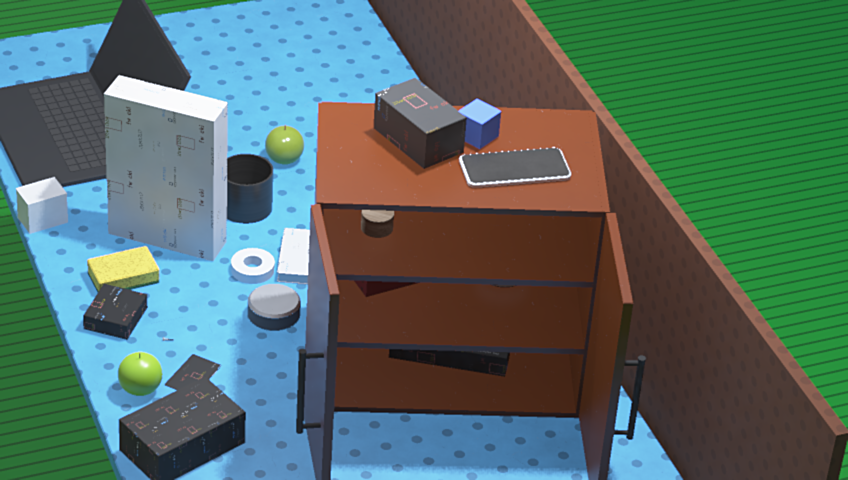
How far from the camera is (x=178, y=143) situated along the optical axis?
375.8cm

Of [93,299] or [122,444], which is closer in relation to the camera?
[122,444]

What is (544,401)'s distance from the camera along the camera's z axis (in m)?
3.641

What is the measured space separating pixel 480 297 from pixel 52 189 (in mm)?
778

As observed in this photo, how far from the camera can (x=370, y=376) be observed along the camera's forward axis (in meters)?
3.663

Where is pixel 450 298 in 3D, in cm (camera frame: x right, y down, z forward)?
(4.1, 9.0, 362.0)

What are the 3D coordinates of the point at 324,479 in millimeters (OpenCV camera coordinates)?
(-144, 348, 3415)

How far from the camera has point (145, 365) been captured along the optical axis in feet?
11.736

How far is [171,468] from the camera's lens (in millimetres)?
3453

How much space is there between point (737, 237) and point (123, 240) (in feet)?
5.921

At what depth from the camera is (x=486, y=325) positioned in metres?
3.574

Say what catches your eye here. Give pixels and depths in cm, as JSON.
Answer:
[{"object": "cylinder", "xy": [377, 223], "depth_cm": 350.0}, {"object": "phone", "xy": [514, 167], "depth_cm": 344.3}]

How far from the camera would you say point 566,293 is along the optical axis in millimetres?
3647

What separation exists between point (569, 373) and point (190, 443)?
627mm

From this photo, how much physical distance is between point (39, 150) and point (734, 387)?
137.9 cm

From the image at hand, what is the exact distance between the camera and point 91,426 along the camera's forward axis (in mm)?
4651

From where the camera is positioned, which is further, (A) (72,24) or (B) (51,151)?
(A) (72,24)

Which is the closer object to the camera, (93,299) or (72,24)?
(93,299)
